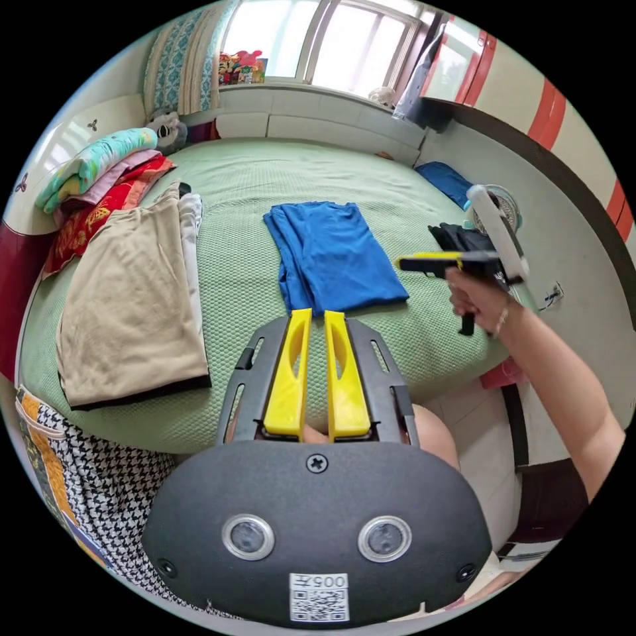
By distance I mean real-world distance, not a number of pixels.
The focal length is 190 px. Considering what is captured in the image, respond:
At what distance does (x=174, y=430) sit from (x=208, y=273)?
330 mm

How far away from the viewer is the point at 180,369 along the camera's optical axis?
246mm

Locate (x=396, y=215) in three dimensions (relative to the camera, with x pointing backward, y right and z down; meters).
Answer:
(-0.659, 0.304, -0.440)

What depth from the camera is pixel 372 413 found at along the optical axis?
0.221 feet

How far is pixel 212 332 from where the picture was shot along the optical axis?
319 millimetres

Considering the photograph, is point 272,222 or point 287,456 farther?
point 272,222

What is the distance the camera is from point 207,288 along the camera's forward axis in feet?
1.171

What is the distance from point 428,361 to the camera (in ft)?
1.268

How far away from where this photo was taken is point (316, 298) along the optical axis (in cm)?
39.0

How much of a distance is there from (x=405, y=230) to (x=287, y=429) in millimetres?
747

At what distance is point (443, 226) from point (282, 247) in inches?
23.74

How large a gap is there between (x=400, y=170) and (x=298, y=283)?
153.9 cm

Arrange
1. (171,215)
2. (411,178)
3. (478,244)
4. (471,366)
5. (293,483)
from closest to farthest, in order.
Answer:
(293,483), (171,215), (471,366), (478,244), (411,178)

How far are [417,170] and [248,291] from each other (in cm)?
200.1

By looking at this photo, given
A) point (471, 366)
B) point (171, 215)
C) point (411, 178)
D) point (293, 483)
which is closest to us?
point (293, 483)

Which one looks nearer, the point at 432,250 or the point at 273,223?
the point at 273,223

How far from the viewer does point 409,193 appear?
86.1 cm

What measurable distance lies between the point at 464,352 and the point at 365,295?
31.9cm

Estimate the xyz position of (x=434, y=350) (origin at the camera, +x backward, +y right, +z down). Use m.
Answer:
(-0.399, 0.271, 0.068)

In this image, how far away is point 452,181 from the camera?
1.030 meters

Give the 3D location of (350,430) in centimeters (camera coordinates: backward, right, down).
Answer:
(-6.2, 1.0, 4.0)

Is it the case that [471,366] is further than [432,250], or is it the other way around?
[432,250]

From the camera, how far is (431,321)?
0.434 m
